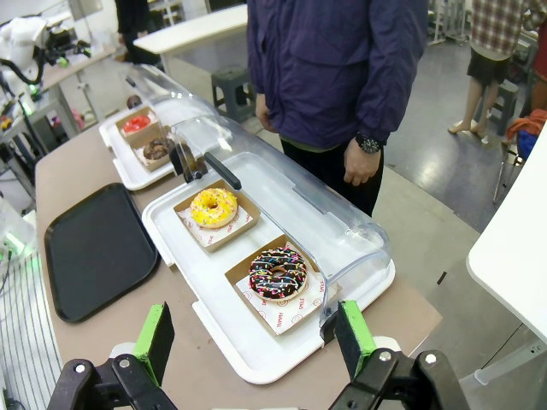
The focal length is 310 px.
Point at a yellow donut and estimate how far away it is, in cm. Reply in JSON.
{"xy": [214, 207], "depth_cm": 62.8}
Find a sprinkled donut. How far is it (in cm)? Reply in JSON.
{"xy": [278, 275], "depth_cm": 48.4}
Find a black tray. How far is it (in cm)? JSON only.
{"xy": [101, 252], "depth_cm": 60.5}
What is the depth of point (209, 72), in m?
3.188
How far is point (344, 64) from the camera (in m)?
0.596
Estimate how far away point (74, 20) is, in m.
2.395
